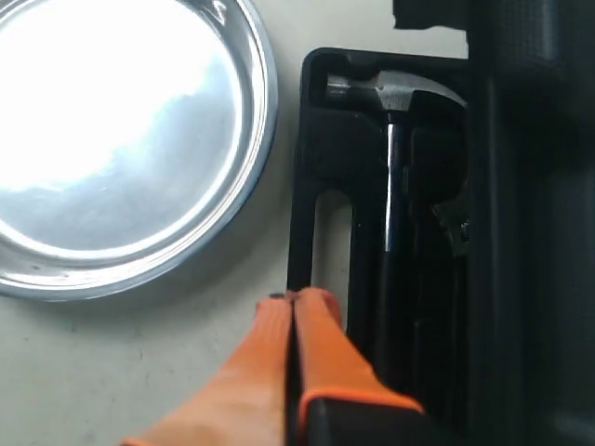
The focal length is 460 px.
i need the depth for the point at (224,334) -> approx. 27.9cm
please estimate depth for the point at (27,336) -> approx. 27.4cm
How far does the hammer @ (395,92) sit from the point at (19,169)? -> approx. 22.9cm
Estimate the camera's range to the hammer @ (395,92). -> approx. 25.1cm
